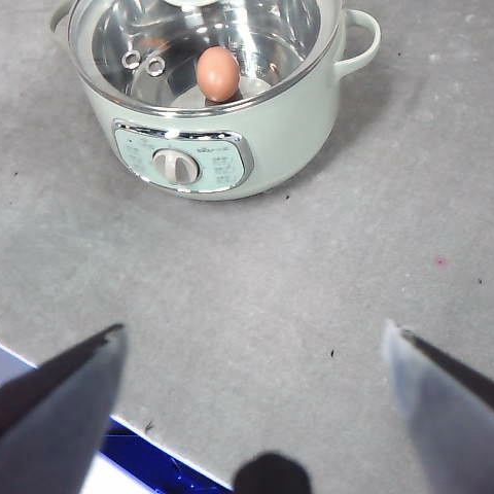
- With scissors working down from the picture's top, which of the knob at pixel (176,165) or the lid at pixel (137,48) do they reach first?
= the lid
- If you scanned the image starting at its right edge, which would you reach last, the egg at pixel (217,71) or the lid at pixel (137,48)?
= the lid
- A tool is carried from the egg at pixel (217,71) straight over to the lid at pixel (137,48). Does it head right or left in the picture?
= left
